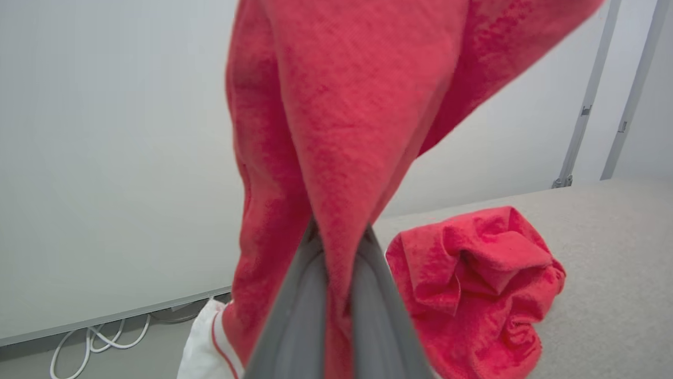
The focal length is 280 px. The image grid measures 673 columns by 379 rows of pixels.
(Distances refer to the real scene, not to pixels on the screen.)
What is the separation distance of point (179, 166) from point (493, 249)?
1.888ft

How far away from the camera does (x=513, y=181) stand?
0.986 meters

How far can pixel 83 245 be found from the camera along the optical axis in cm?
55.8

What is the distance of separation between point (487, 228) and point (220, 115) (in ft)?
1.712

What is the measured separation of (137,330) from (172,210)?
1.136ft

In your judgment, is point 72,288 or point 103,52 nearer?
point 103,52

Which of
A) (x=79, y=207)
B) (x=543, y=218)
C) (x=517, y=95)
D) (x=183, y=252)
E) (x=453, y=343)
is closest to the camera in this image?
(x=453, y=343)

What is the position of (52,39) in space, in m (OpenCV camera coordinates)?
(-0.458, -0.242, 0.428)

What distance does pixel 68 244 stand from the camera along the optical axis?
0.547 meters

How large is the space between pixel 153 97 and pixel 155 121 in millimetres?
44

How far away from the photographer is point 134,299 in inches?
25.21

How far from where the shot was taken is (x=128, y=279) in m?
0.618

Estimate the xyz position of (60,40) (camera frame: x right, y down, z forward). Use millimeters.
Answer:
(-449, -241, 432)

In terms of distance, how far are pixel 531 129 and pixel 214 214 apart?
39.78 inches

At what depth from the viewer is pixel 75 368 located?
1.942ft

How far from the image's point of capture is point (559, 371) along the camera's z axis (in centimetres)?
22.3

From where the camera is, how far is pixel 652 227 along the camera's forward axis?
422 millimetres

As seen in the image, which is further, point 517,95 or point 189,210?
point 517,95

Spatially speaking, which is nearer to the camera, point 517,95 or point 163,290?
point 163,290

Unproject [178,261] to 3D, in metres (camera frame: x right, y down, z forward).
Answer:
(-0.364, 0.165, 0.646)

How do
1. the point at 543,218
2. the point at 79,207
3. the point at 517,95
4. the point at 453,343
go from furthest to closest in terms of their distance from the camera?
the point at 517,95 → the point at 79,207 → the point at 543,218 → the point at 453,343

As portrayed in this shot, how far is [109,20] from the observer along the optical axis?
1.464 ft

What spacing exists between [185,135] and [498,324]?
23.11 inches
